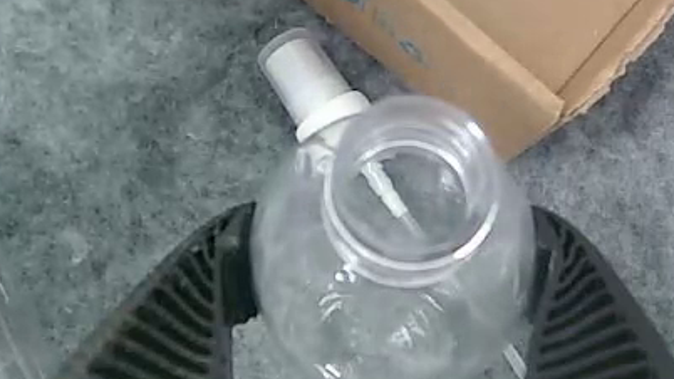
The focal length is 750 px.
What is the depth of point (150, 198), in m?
0.204
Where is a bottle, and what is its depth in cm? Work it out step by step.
Pixel: (393, 225)
Edges: (254, 228), (532, 243)
Span in the image = sqrt((532 - 254)^2 + (243 - 228)^2) = 278 px
Actual span ≈ 4.4 cm
Depth = focal length * actual span / span in the image = 750 * 4.4 / 278 = 11.9 cm
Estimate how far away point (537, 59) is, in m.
0.229
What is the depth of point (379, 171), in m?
0.118
